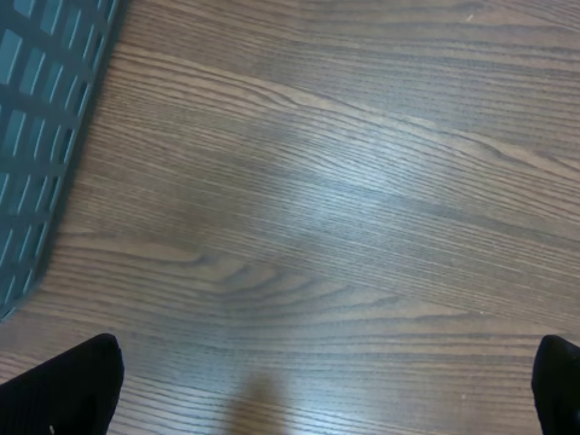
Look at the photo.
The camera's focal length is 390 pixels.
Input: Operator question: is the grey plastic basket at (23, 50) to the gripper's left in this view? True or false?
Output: true
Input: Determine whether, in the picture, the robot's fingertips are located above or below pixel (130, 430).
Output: above
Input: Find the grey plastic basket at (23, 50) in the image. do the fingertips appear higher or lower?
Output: lower
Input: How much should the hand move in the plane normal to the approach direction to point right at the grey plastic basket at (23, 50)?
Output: left: 154 millimeters and up: 62 millimeters
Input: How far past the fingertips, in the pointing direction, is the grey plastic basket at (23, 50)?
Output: 149 millimeters
